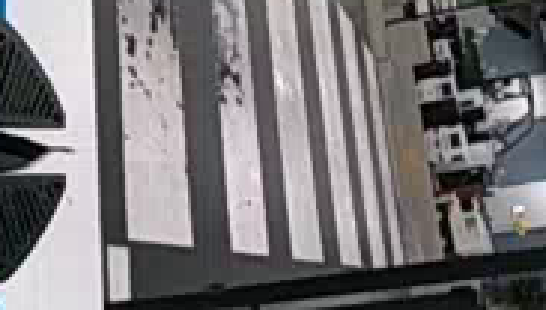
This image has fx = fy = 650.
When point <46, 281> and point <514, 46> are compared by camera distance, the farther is point <514, 46>.
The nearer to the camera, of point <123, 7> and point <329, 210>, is point <123, 7>.
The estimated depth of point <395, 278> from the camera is 4.6 ft.
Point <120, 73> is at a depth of 6.5 ft.
